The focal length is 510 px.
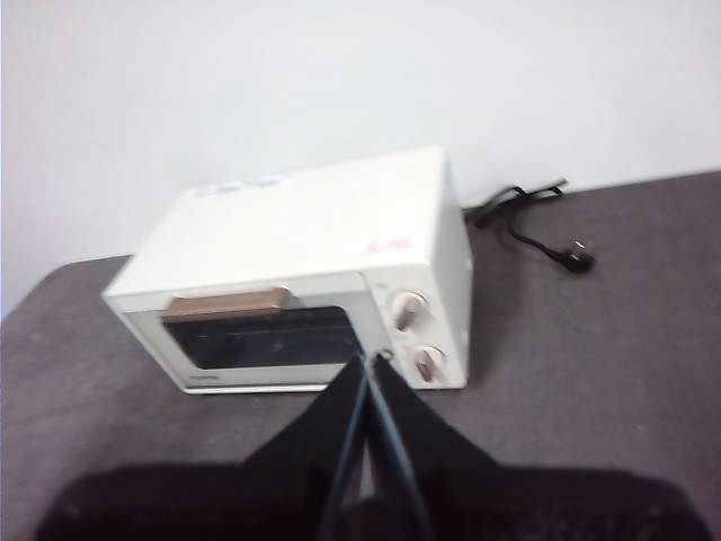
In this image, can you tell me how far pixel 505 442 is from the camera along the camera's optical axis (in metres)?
0.509

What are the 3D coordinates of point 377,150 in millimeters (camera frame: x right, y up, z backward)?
(13, 184, -787)

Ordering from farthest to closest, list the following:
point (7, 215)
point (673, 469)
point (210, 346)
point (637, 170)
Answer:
point (7, 215) → point (637, 170) → point (210, 346) → point (673, 469)

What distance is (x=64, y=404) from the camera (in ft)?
2.432

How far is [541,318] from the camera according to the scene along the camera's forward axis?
0.617 meters

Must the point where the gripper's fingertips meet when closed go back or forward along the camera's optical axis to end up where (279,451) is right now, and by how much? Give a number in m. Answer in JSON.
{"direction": "back", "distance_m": 0.051}

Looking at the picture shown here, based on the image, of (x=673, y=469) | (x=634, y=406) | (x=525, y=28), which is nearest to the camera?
(x=673, y=469)

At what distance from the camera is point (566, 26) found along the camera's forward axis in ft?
2.064

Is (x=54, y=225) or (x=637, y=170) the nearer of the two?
(x=637, y=170)

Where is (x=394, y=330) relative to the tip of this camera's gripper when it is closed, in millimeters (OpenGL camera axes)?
(25, -35, -364)

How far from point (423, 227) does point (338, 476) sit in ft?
1.299

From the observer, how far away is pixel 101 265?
1.041 meters

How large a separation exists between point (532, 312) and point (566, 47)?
1.108ft

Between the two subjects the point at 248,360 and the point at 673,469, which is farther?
the point at 248,360

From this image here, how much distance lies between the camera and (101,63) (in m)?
0.762

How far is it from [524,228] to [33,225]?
3.065 ft

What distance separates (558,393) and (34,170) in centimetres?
94.1

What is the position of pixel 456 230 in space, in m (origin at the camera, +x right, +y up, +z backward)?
(0.099, 0.044, -0.579)

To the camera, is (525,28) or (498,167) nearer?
(525,28)

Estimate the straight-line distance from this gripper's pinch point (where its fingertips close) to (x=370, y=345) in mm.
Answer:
396

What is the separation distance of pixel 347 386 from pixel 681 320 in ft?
1.863

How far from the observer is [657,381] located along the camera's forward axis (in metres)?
0.512

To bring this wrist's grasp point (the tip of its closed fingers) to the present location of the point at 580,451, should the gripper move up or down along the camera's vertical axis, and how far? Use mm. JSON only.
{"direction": "down", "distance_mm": 146}

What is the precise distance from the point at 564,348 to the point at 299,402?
1.046 feet

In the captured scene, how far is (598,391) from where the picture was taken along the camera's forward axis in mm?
522

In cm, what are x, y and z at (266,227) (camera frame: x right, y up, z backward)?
(-11.3, 4.6, -55.4)

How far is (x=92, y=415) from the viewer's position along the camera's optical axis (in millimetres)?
706
